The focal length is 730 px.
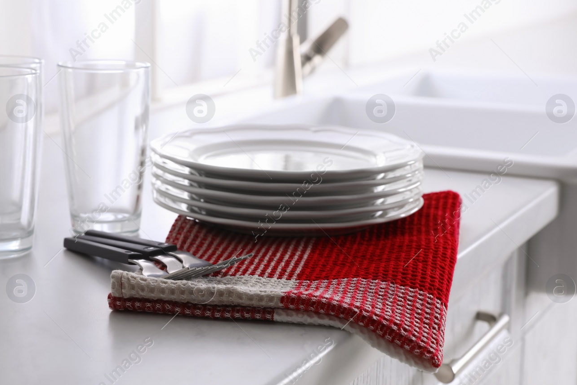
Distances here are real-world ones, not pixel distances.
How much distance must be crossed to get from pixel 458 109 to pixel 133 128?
79 cm

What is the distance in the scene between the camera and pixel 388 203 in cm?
66

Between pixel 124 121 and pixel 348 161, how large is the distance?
241 millimetres

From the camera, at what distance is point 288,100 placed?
54.4 inches

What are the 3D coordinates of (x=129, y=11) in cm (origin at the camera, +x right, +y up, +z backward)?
(-29, 33, -131)

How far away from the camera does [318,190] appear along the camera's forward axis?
2.07 ft

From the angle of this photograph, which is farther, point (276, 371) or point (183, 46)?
point (183, 46)

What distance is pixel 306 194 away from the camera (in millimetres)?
629

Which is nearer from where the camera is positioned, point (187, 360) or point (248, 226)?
point (187, 360)

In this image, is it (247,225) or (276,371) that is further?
(247,225)

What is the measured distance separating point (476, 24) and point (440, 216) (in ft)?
7.30

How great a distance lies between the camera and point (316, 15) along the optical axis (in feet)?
6.44

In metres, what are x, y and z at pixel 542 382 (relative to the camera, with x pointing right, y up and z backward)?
(0.37, -0.28, -1.05)

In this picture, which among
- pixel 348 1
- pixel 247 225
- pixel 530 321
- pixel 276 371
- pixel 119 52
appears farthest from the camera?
pixel 348 1

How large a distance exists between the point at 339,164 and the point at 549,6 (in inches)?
119

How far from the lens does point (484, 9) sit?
267cm

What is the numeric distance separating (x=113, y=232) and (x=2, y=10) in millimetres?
535

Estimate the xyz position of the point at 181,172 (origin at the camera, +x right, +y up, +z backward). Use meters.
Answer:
(-0.10, 0.02, -0.67)

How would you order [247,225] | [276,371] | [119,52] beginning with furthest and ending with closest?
[119,52], [247,225], [276,371]

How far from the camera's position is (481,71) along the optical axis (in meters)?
1.75

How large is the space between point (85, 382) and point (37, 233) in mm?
321

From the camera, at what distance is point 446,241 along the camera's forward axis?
24.9 inches

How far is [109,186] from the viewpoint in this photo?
65 centimetres
